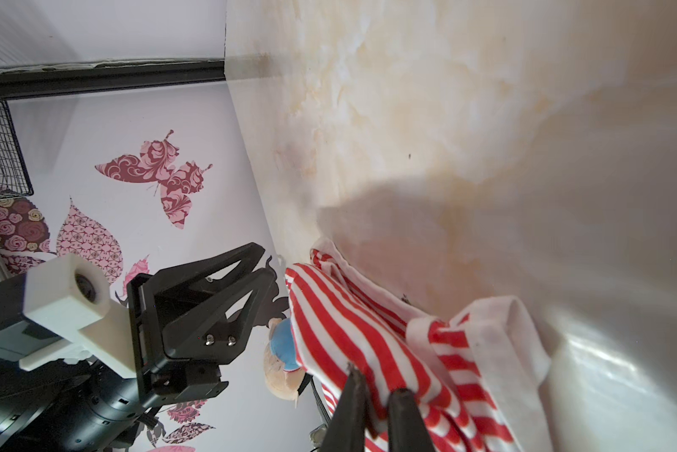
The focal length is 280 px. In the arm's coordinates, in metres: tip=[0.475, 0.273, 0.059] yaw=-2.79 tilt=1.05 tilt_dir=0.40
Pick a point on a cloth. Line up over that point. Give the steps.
Cloth: at (471, 364)
Going straight down, the gripper lands at: (378, 387)
Offset right in the image ≈ 0.013 m
Offset up in the image ≈ 0.006 m
Image right, in the arm's axes = (cos(yaw), sin(yaw)) = (cos(-2.79), sin(-2.79)) = (-0.939, -0.344)
Image up, in the arm's axes = (-sin(yaw), cos(yaw)) = (0.344, -0.939)
Move = offset right * image right + offset up * image up = 0.013 * (-0.939, -0.344) + 0.006 * (0.344, -0.939) = (-0.010, -0.010) m
Target = tip + move = (0.475, 0.273) + (-0.010, -0.010) = (0.465, 0.263) m
Length of the move = sqrt((-0.010)^2 + (-0.010)^2) = 0.014 m
Lined up before moving (within 0.02 m)? 0.014 < 0.02, so yes
